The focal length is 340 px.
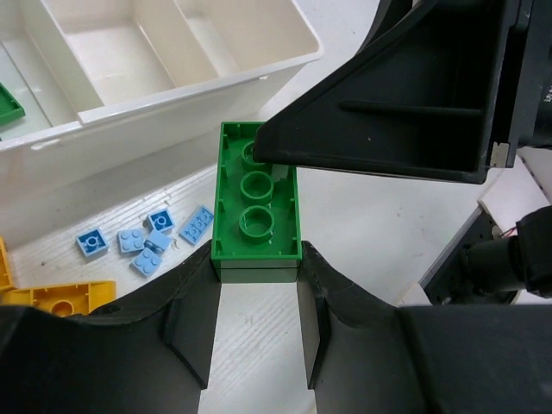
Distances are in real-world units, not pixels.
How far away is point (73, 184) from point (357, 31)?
425mm

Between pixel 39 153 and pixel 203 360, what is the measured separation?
14.1cm

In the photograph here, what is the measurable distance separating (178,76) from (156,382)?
0.280 metres

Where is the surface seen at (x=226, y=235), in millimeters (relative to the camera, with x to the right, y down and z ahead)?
(-19, 9, 127)

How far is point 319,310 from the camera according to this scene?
81 mm

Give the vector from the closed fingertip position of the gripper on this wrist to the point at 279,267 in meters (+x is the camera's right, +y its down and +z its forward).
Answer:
(0.007, 0.005, -0.023)

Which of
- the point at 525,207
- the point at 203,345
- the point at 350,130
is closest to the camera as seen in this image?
the point at 203,345

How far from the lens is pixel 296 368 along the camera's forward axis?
0.929 ft

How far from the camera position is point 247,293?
0.283 meters

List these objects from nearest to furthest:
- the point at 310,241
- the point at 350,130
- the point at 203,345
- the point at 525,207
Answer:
the point at 203,345, the point at 350,130, the point at 310,241, the point at 525,207

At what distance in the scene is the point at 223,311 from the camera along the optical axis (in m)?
0.269

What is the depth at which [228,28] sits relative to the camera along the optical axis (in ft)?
1.099

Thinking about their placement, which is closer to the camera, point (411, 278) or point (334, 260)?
point (334, 260)

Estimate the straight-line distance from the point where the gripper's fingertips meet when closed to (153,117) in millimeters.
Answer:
120

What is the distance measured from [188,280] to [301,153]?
6.1cm

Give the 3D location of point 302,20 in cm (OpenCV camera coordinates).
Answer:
(2.0, -15.8, 27.7)

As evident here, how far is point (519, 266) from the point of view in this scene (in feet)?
1.197

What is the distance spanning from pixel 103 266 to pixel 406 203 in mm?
337

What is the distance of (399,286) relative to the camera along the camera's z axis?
36.9cm

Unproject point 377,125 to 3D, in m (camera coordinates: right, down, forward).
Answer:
(0.038, -0.033, 0.127)

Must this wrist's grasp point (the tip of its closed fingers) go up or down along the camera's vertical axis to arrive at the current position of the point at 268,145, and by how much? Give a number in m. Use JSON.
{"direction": "up", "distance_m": 0.041}

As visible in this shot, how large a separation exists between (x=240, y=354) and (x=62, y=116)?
0.744ft

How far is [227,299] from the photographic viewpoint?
0.273 m

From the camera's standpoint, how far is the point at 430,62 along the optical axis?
0.127m

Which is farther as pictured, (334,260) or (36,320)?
(334,260)

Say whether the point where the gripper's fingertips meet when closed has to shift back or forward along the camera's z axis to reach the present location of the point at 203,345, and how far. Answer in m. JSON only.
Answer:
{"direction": "back", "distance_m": 0.043}
